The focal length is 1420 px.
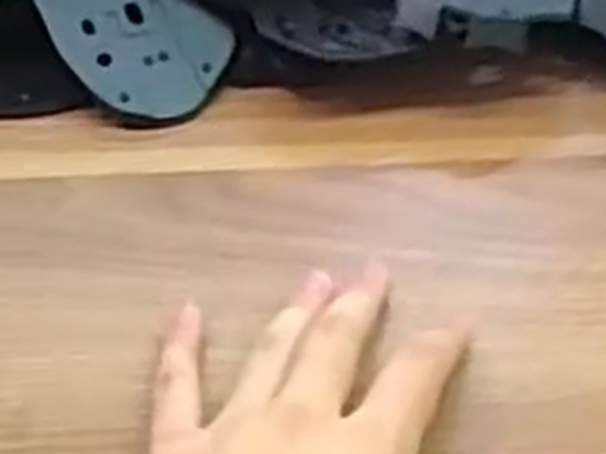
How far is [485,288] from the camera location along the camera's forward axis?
0.510 m

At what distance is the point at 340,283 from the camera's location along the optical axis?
498mm

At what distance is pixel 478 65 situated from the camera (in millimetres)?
623

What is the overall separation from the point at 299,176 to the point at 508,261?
0.091 m

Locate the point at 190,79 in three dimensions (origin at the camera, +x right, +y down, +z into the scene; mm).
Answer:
(-47, -62, 596)

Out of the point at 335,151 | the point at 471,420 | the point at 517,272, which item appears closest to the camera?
the point at 471,420

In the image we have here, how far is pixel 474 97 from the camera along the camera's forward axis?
610 mm

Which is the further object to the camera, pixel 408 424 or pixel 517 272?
pixel 517 272

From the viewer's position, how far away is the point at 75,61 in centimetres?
58.9

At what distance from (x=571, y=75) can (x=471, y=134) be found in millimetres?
60

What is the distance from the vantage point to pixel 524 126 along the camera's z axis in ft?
1.931

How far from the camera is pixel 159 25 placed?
1.993 ft

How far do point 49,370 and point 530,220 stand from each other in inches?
7.38

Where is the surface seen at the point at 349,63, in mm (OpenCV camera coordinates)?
(19, -68, 597)

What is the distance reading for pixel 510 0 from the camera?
0.581 meters

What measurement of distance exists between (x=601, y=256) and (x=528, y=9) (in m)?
0.112

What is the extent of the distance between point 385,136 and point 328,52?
0.137ft

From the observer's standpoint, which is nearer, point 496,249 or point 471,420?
point 471,420

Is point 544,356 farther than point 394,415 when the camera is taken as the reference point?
Yes

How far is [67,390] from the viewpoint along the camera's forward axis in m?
0.473

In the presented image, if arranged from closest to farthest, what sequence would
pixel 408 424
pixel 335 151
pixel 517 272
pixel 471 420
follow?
pixel 408 424, pixel 471 420, pixel 517 272, pixel 335 151

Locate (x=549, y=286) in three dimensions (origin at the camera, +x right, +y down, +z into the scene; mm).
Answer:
(86, 21, 511)

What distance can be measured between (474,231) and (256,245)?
0.265 ft
